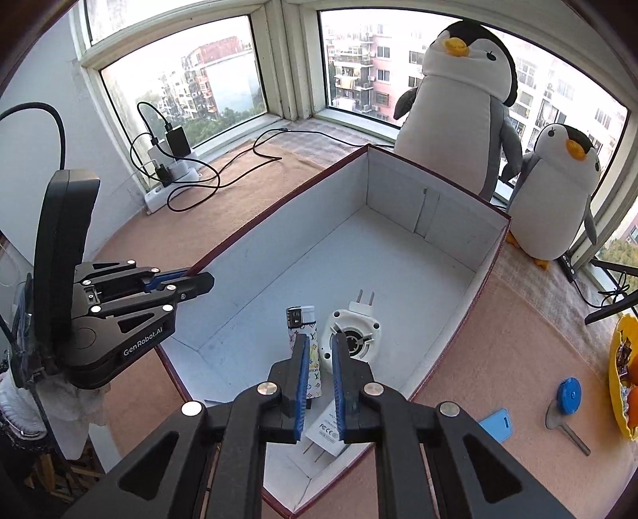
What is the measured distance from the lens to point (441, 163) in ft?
0.96

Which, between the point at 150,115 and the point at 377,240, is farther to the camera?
the point at 150,115

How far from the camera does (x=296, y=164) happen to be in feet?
1.41

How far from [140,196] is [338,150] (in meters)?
0.42

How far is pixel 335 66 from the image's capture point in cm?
43.3

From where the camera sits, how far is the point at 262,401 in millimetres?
72

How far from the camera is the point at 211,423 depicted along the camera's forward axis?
6.3 centimetres

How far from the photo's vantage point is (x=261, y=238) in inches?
8.97

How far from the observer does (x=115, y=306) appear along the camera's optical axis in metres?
0.11

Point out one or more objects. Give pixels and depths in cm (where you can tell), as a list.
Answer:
- adapter (353, 335): 20.8 cm
- blue tag (495, 423): 17.4 cm
- box (278, 256): 26.7 cm
- lighter (302, 319)
- blue-capped scoop (568, 399)

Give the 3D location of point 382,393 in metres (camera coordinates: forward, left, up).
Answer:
(0.075, -0.021, -0.039)

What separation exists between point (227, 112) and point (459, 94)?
52.0 centimetres

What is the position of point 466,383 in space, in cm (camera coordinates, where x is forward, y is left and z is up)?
(20.7, -15.3, -11.1)

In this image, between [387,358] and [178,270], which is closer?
[178,270]

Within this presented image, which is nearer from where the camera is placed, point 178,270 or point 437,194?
point 178,270

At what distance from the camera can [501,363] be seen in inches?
8.30

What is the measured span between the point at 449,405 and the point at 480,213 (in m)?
0.23

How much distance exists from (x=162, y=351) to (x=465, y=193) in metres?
0.32
